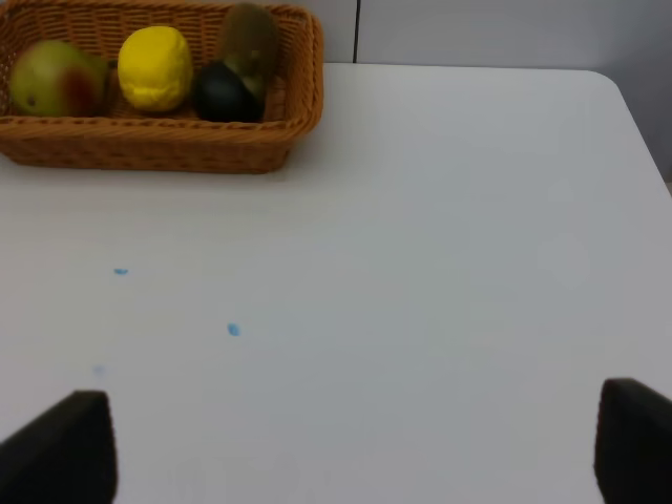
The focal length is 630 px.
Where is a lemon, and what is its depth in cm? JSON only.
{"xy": [154, 68], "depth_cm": 53.7}
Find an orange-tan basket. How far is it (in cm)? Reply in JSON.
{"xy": [124, 139], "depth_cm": 48.4}
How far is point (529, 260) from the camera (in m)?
0.492
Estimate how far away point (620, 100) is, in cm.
63.8
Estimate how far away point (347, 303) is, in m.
0.457
